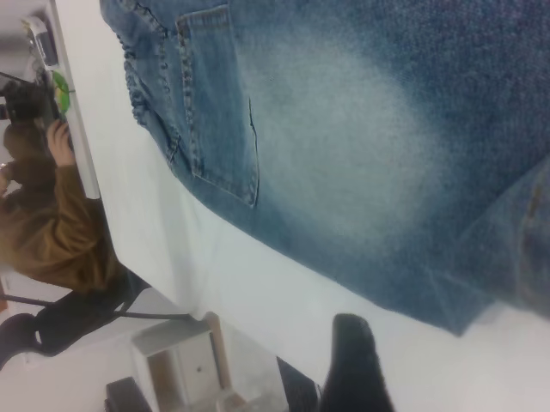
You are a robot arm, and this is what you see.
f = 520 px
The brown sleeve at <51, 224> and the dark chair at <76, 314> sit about 32.6cm from each other.
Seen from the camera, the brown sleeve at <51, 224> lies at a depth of 160.9cm.
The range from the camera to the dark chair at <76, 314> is 173.0cm.
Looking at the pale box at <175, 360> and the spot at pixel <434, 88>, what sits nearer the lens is the spot at pixel <434, 88>.
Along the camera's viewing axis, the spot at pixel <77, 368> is 334.5cm out.
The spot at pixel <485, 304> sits 19.8cm from the camera.
